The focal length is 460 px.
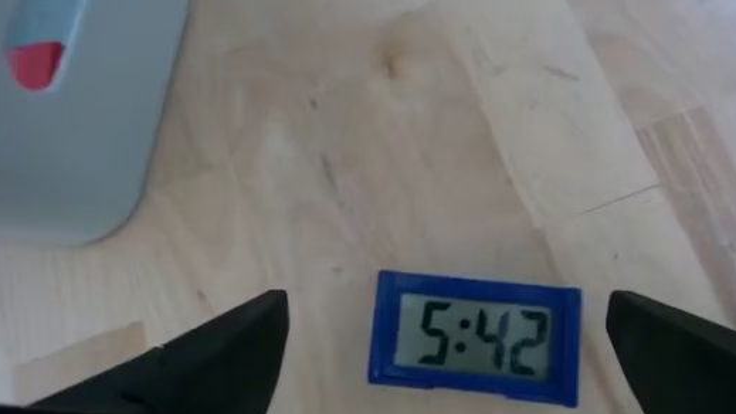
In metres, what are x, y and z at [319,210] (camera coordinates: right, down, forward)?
(-0.018, 0.002, 0.174)

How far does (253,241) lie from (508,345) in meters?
0.098

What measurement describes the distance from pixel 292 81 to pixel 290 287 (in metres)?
0.083

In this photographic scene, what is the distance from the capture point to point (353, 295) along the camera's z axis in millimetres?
163

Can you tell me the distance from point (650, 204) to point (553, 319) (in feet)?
0.195

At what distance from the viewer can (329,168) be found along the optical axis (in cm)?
17.8

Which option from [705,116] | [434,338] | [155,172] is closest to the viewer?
[434,338]

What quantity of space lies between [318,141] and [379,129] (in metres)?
0.024

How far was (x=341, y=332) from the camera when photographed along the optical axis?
16.0cm

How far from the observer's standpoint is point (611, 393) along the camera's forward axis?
139 mm

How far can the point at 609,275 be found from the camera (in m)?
0.150

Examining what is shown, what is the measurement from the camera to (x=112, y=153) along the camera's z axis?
0.169 m

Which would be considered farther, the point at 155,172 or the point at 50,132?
the point at 155,172

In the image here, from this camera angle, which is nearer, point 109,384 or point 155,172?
point 109,384

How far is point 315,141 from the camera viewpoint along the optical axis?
18.2 centimetres

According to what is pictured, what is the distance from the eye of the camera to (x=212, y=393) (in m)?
0.074

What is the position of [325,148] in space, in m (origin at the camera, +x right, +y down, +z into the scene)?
(-0.016, -0.023, 0.181)

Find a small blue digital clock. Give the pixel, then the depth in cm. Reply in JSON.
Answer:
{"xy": [475, 339], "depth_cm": 13.6}
